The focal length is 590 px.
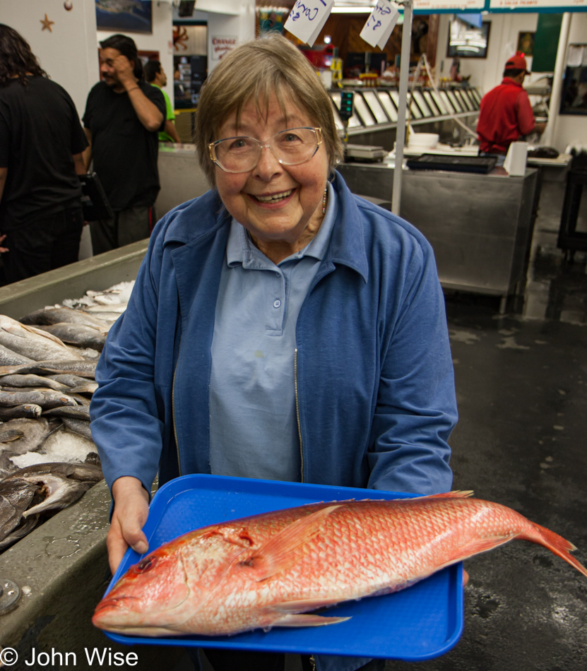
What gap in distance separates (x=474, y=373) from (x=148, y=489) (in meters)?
3.65

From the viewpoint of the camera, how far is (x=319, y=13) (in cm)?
310

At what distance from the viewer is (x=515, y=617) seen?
242 cm

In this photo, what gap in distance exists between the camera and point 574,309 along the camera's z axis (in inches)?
231

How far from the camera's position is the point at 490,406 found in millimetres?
4055

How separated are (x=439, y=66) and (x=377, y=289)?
17697 millimetres

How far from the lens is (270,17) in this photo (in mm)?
10094

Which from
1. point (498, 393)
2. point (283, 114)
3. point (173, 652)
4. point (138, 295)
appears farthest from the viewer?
point (498, 393)

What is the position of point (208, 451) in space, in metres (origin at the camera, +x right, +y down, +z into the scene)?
(-0.20, 0.27, 1.38)

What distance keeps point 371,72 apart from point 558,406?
1125 centimetres

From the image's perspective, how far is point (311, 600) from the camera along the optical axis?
0.94 meters

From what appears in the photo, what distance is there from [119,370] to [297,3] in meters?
2.58

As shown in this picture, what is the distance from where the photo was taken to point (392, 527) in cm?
106

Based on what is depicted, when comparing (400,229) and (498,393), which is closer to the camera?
(400,229)

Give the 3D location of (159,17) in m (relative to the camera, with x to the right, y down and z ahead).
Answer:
(-1.75, -4.16, 7.67)

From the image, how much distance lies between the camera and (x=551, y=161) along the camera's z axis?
7461mm

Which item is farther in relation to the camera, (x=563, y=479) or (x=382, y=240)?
(x=563, y=479)

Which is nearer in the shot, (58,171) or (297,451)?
(297,451)

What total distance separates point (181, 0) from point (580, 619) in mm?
8595

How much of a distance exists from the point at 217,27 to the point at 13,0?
5.23 m

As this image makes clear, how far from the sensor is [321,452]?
51.6 inches

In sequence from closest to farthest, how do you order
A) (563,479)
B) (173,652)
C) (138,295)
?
(138,295) → (173,652) → (563,479)

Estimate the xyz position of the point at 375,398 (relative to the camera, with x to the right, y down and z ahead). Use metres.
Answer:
(0.18, 0.14, 1.29)
